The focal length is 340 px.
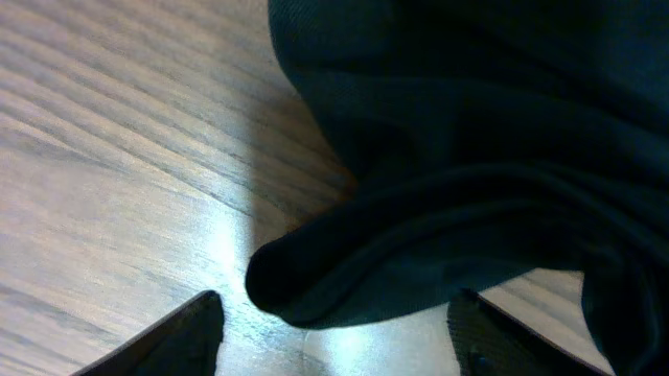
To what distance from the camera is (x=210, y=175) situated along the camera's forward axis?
11.2 cm

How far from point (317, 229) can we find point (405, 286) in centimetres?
3.4

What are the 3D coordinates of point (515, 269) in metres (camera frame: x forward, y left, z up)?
(0.110, -0.058, -0.027)

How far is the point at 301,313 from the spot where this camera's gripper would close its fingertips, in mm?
18

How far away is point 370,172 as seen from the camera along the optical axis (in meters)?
0.104

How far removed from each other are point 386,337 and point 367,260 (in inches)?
1.63

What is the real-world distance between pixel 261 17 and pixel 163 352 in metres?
0.089

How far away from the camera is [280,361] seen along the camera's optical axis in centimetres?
13.0

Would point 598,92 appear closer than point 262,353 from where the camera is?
Yes

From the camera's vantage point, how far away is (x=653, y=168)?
100 mm

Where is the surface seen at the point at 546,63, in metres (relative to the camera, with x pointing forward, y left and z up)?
(0.096, -0.060, 0.036)

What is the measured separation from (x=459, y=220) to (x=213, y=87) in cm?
8.5

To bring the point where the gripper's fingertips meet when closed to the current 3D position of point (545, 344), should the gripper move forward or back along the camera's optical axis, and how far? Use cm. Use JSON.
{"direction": "back", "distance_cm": 3.3}

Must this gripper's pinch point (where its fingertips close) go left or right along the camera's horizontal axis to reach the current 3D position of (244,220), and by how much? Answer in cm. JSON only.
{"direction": "left", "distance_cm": 3.1}

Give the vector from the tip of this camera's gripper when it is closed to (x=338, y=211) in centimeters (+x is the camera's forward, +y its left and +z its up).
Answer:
(0.8, -0.1, 2.7)

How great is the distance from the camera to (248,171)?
11.1cm

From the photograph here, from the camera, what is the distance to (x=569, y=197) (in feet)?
0.323

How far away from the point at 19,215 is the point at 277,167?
0.095 metres

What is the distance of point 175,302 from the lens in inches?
4.94

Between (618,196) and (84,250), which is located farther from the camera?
(84,250)

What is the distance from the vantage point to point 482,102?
9.8 centimetres

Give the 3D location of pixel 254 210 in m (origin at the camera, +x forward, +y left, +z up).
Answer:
(0.115, 0.028, -0.008)

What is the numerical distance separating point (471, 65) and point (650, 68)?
4.9 centimetres

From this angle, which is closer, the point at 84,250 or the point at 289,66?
the point at 289,66

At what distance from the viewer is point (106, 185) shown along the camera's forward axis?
0.115 meters
